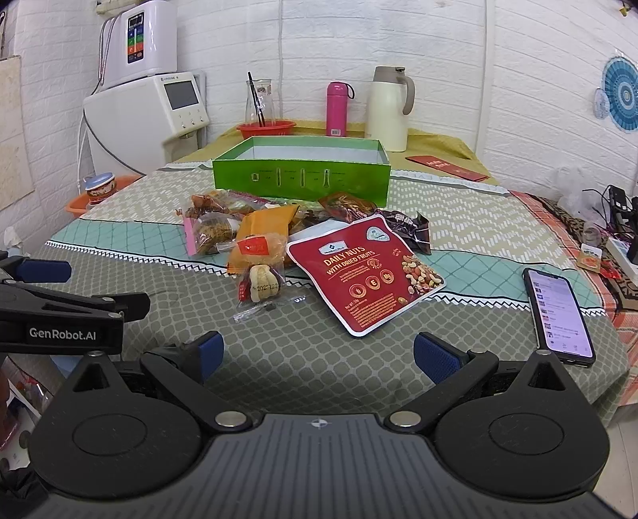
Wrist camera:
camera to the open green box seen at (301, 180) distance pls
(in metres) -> 0.437 metres.
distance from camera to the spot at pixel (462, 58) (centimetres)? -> 70.2 centimetres.
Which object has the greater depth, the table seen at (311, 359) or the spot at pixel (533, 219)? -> The spot at pixel (533, 219).
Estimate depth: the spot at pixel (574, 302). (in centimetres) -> 24.6 centimetres.
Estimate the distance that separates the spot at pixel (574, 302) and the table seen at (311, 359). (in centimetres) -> 30.0 centimetres.
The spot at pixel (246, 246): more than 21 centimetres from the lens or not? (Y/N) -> Y.
